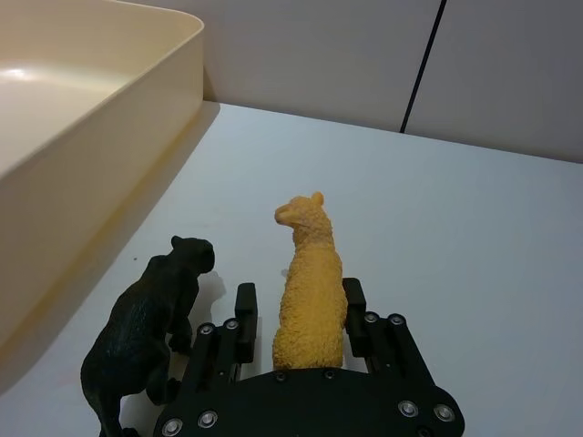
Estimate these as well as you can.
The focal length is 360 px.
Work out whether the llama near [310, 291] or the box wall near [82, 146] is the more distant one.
the box wall
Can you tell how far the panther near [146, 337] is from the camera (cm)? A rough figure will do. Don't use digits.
thirteen centimetres
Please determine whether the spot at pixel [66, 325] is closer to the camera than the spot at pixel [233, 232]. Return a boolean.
true
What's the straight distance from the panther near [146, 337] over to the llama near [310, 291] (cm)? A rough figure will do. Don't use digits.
six centimetres
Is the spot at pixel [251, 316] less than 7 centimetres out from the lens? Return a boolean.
false
